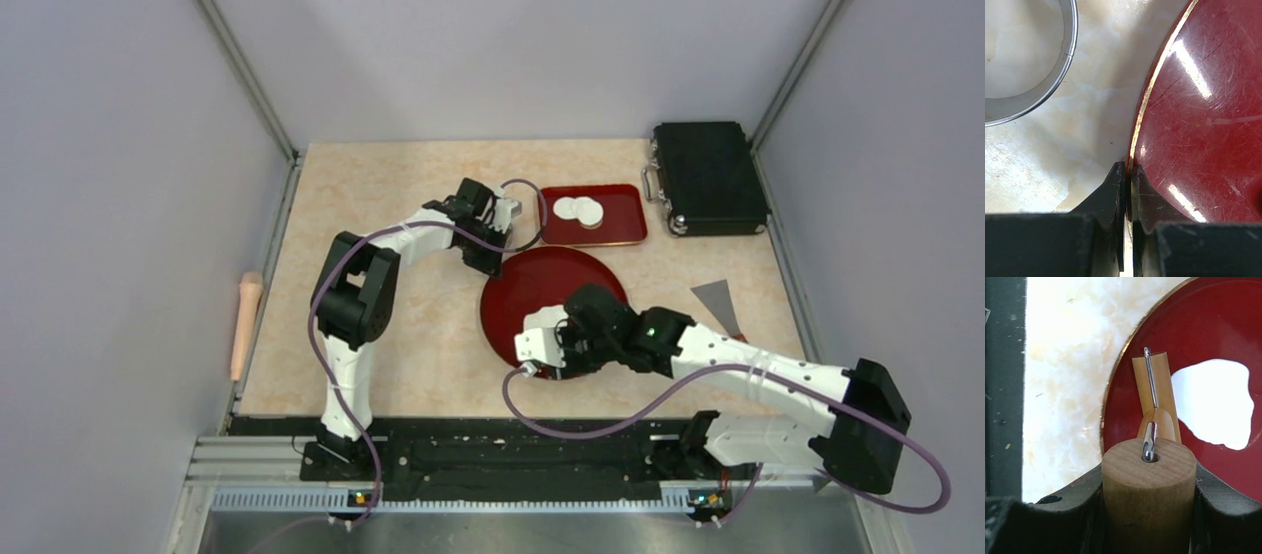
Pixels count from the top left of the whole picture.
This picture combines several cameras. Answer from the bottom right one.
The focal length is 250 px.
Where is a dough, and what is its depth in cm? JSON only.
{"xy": [1213, 401], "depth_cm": 24.8}
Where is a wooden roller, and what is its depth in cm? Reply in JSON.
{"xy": [1151, 476], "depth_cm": 8.4}
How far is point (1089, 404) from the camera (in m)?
0.224
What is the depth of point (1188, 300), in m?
0.223
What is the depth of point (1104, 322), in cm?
21.0
